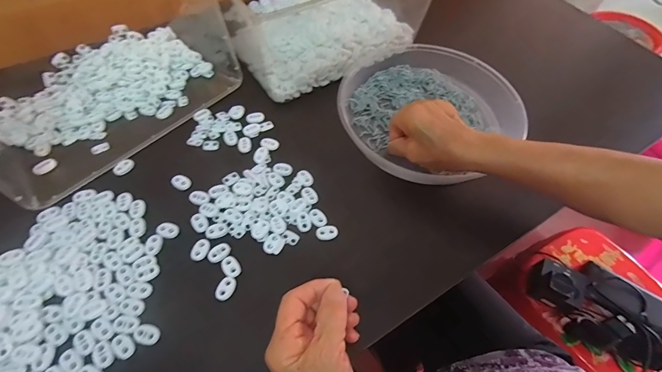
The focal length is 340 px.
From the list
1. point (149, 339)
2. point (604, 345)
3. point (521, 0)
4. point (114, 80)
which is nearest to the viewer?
point (149, 339)

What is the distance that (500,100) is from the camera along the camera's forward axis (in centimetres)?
47.0

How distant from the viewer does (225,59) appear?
506 mm

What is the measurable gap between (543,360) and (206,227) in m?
0.452

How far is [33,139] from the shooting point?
1.362 ft

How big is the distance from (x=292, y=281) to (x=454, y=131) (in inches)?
8.96

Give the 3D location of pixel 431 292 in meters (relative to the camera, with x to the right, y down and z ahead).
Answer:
(0.114, 0.121, 0.383)

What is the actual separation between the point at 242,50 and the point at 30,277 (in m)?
0.345

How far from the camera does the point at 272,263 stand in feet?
1.153

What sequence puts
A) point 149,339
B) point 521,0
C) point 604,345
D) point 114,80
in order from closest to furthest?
point 149,339 → point 114,80 → point 604,345 → point 521,0

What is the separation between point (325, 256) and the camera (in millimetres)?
368

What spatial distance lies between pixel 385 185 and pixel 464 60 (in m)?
0.238

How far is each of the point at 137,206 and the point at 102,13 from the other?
13.77 inches

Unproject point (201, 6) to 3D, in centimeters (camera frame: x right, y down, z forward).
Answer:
(-21.1, -29.2, 54.5)

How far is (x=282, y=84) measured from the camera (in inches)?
18.29

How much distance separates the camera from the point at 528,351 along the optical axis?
440 millimetres

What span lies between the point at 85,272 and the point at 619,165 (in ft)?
1.669

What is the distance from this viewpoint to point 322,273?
0.363m

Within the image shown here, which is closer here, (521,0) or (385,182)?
(385,182)

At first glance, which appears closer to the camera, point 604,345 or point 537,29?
point 604,345

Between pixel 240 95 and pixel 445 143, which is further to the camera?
pixel 240 95

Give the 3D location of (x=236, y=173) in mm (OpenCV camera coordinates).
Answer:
(-114, -16, 404)

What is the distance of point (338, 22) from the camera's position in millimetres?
496
